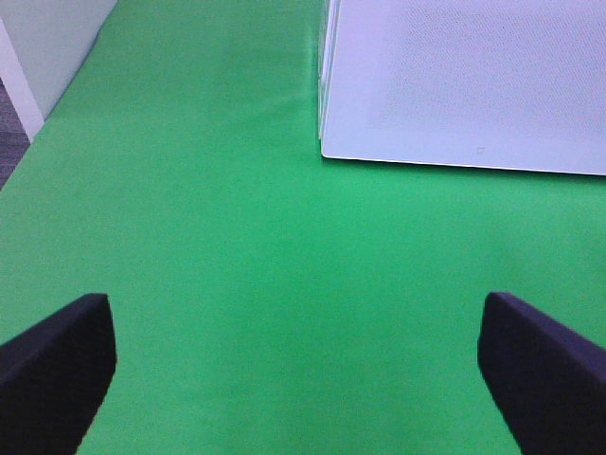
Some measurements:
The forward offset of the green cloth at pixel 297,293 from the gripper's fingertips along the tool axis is 0.243 meters.
